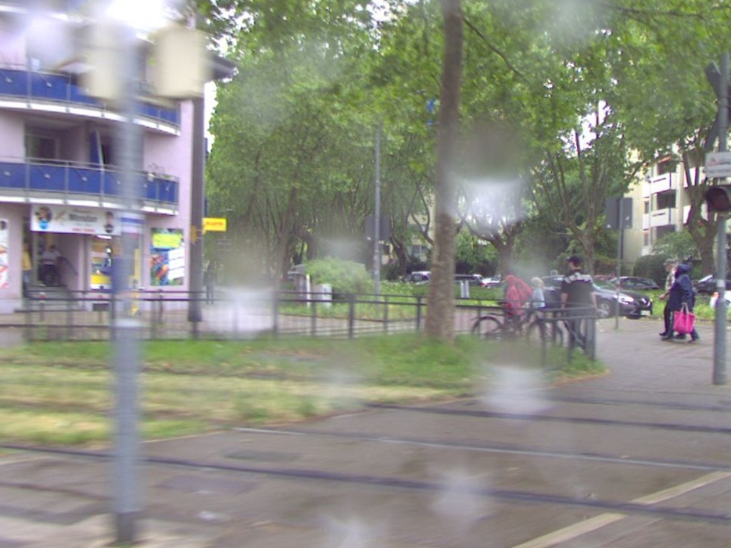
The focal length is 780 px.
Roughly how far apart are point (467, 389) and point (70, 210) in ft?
59.4

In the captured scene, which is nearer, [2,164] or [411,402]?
[411,402]

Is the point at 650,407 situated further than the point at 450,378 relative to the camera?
No

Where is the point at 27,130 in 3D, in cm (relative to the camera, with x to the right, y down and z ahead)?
(-1109, -452, 2492)

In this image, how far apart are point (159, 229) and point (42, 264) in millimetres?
4072

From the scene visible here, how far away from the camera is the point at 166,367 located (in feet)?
37.7

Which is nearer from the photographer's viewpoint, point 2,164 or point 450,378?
point 450,378

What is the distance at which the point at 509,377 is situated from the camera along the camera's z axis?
420 inches

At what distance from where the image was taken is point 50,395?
869 cm

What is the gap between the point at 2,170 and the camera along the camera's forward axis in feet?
74.2

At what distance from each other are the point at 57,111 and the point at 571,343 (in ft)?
57.7

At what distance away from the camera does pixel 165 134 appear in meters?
27.0

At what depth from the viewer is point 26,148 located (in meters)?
25.1

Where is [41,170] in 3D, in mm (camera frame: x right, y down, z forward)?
(-9864, -3035, 23072)

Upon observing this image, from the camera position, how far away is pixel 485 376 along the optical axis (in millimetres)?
10643

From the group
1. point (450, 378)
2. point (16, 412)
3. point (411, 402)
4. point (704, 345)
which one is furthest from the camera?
point (704, 345)

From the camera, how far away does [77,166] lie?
77.7 feet

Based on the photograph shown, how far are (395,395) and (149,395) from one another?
9.38ft

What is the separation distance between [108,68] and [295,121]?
94.7 feet

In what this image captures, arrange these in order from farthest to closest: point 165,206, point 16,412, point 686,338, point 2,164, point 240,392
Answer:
point 165,206, point 2,164, point 686,338, point 240,392, point 16,412

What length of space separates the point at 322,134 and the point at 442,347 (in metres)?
23.7

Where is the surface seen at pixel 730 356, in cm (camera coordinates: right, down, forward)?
(646, 140, 1415)

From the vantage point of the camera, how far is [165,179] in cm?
2658
